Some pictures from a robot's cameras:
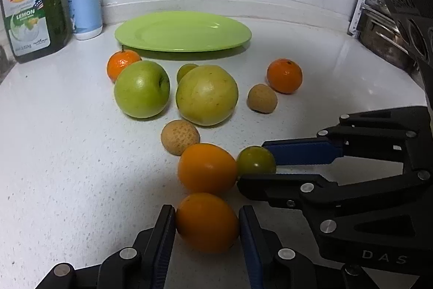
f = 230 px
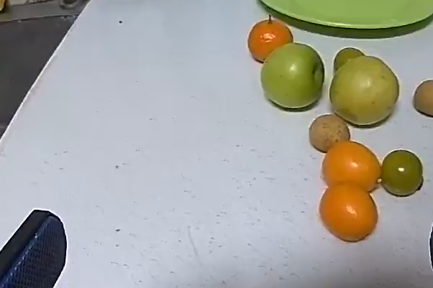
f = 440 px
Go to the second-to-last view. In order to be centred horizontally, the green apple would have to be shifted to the right.
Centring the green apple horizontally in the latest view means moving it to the left.
